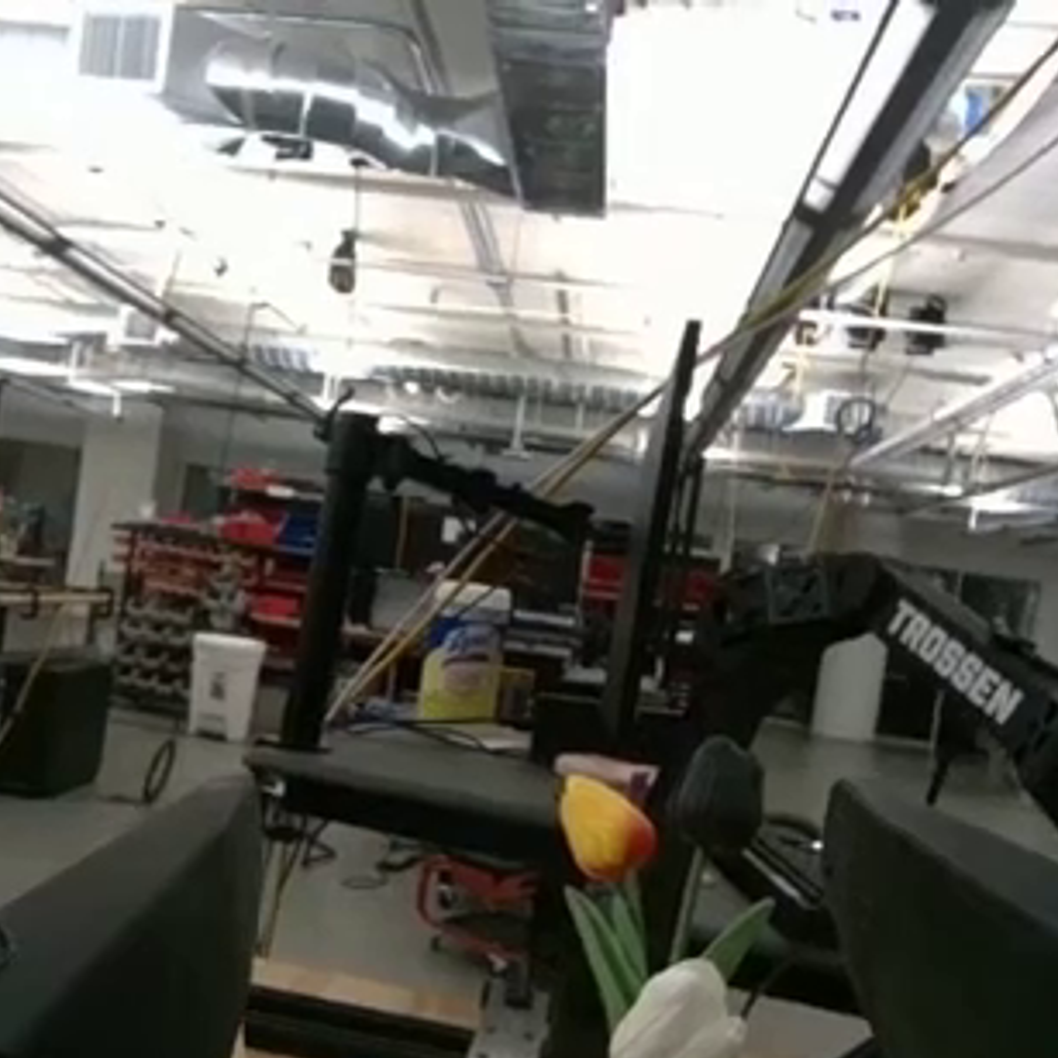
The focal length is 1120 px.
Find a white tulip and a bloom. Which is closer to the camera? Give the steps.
White tulip: at (680, 1035), depth ≈ 31.0 cm
Bloom: at (601, 821), depth ≈ 44.3 cm
Depths: 31.0 < 44.3
Answer: white tulip
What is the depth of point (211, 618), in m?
4.981
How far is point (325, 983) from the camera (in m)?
0.903
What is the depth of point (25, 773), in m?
4.219
